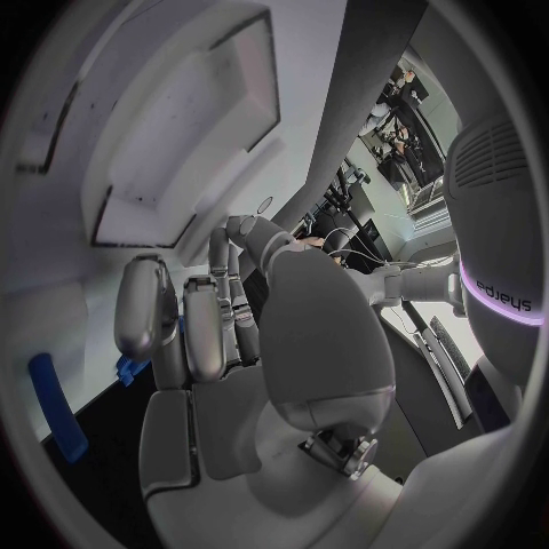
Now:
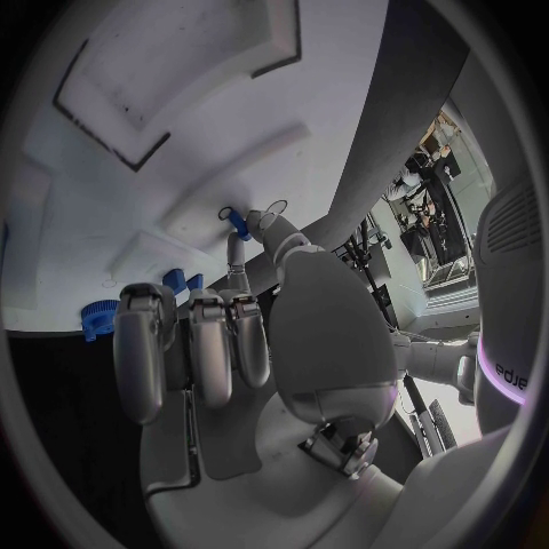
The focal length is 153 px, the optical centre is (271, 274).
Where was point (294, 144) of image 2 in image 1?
[273, 156]
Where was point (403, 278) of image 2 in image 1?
[386, 208]
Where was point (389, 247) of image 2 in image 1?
[368, 181]
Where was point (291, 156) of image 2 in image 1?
[272, 164]
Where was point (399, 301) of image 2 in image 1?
[387, 230]
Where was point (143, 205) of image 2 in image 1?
[162, 256]
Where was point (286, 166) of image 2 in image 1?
[269, 173]
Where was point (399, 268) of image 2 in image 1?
[381, 199]
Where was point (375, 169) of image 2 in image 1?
[342, 131]
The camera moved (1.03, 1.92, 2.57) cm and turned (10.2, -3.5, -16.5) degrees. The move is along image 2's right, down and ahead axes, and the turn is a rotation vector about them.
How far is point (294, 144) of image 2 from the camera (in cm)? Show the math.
Same point in image 1: (273, 156)
Lens distortion: too large to triangulate
Estimated depth ≈ 8.3 cm
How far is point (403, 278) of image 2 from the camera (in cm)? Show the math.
Same point in image 1: (386, 208)
Lens distortion: too large to triangulate
Estimated depth ≈ 238.9 cm
